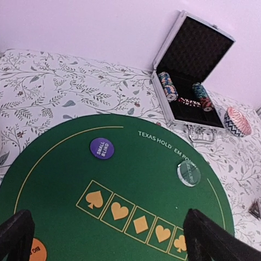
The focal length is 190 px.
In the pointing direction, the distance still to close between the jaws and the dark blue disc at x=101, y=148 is 23.8 centimetres.
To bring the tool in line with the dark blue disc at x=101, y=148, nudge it left.
